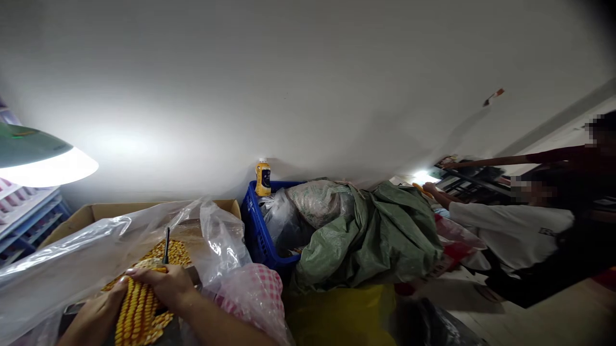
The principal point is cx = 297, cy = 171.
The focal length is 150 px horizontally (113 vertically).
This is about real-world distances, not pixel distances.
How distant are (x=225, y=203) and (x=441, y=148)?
196.3 cm

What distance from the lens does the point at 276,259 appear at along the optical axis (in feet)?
1.391

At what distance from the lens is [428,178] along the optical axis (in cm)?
154.7

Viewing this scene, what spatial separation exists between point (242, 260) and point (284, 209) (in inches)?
13.19

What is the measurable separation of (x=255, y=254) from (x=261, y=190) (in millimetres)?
317

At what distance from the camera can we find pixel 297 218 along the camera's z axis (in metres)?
0.657

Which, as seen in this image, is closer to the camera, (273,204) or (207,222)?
(207,222)

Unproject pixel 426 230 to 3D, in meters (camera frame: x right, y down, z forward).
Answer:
(0.388, 0.234, 0.455)

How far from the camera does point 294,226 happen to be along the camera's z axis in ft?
2.054

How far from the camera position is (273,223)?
0.578 metres

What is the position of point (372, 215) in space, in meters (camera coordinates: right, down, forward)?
(0.264, 0.200, 0.535)

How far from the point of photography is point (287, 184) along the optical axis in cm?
85.5

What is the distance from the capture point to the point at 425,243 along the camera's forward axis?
1.323 feet

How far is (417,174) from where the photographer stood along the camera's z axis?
149.7 cm

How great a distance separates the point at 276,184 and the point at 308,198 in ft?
0.844

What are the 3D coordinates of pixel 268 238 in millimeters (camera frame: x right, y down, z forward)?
(-93, 278, 477)

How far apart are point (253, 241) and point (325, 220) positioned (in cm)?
29.6

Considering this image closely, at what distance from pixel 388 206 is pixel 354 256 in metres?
0.235

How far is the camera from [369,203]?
1.948ft
